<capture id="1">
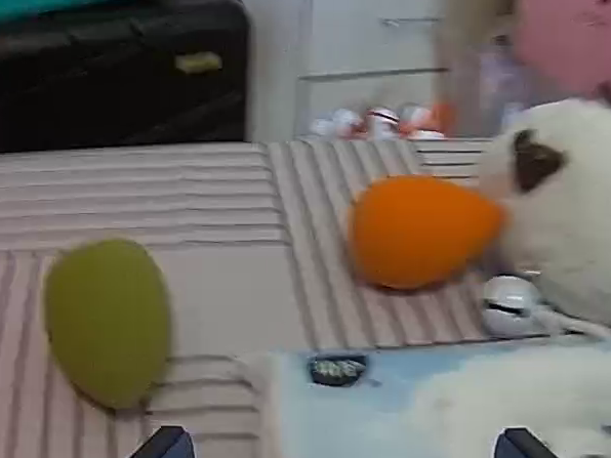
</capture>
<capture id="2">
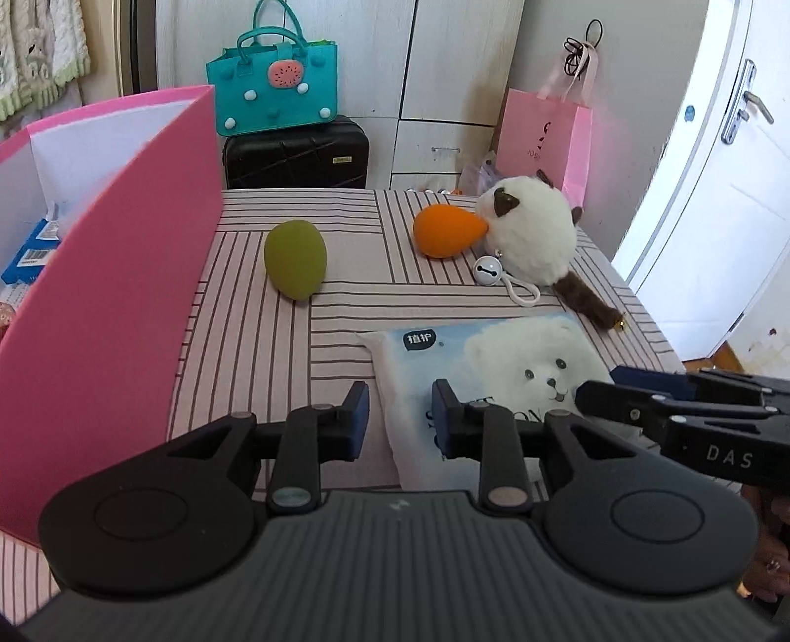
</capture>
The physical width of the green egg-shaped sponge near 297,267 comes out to 3.7 centimetres.
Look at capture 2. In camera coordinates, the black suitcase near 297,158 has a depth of 75.7 centimetres.
